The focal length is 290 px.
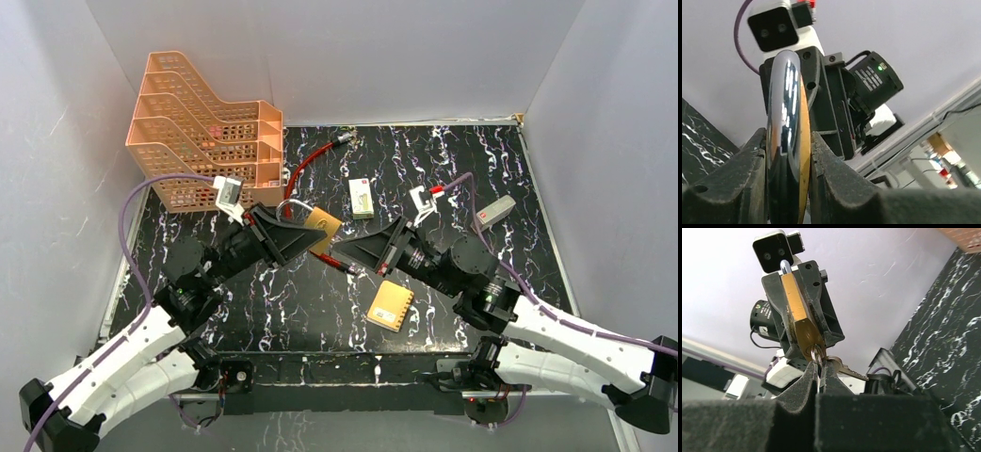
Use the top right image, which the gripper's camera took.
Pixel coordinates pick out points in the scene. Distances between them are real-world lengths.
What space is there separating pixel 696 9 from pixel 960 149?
3536 mm

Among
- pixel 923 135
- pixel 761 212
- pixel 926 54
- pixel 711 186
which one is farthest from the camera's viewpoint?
pixel 923 135

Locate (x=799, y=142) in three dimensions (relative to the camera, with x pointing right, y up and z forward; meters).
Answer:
(-0.013, -0.012, 0.112)

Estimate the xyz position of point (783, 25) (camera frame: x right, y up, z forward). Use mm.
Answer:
(-45, 82, 266)

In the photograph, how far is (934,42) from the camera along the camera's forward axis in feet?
2.467

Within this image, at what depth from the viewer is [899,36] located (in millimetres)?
738

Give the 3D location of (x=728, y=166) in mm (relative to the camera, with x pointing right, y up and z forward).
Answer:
(-34, -18, 91)

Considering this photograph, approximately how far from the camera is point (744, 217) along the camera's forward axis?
7.1 cm

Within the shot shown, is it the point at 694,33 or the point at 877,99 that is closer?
the point at 877,99

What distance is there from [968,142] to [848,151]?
3731 mm

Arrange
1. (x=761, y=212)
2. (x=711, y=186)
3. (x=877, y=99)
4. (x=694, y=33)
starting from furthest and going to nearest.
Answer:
(x=694, y=33), (x=877, y=99), (x=761, y=212), (x=711, y=186)

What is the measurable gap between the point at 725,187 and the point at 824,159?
39 millimetres

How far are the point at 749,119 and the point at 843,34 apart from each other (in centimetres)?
34.7

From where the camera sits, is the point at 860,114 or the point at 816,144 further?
the point at 860,114

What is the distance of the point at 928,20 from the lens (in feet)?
2.387

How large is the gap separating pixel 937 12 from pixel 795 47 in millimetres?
559

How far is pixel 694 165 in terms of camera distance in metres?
0.604

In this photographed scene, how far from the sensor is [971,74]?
2.609 feet

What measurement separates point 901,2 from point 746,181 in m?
0.710

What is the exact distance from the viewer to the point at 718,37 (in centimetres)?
70.4

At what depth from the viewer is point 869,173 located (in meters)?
0.853

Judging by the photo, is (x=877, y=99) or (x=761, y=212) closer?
(x=761, y=212)

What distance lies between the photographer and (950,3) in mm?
715
